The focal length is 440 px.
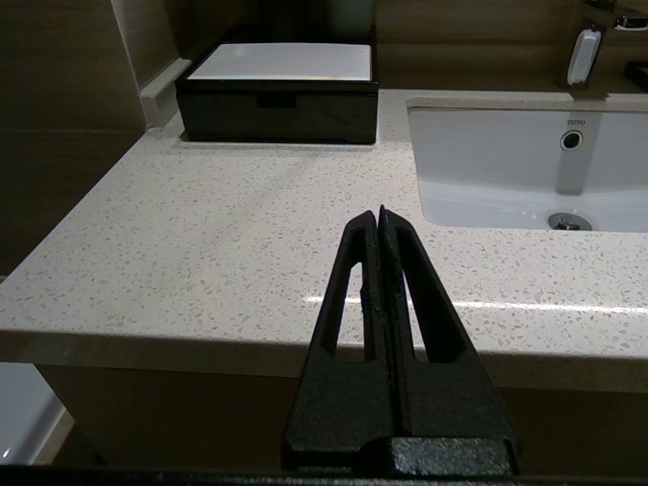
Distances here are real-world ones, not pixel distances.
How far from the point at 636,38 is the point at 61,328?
80.0 centimetres

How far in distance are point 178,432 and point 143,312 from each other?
148 mm

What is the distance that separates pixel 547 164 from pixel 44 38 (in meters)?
0.654

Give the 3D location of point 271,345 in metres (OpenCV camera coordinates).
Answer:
(-0.033, 0.066, 0.283)

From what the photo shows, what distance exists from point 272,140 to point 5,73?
313mm

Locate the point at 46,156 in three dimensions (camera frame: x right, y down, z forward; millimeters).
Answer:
(-355, -110, 576)

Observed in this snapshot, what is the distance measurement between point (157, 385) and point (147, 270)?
0.292 feet

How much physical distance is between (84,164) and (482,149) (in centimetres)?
54.1

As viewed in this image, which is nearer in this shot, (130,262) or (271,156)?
(130,262)

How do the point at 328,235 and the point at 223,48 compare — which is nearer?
the point at 328,235

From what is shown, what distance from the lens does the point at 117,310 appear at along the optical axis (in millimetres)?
307

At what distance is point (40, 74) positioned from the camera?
509 mm

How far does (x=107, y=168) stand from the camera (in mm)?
578

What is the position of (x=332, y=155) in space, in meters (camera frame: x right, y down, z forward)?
(0.010, -0.094, 0.474)

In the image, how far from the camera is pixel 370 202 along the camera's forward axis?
0.401 metres

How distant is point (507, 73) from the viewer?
65.6cm

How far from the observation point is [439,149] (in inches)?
24.97

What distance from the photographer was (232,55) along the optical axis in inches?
21.23

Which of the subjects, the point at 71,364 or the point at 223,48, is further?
the point at 223,48

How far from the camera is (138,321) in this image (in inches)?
11.76

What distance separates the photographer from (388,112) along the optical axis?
0.569m

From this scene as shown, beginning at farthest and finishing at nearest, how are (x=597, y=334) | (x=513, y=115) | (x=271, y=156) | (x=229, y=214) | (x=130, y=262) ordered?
(x=513, y=115) > (x=271, y=156) > (x=229, y=214) > (x=130, y=262) > (x=597, y=334)

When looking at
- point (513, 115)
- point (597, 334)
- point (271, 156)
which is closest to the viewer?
point (597, 334)
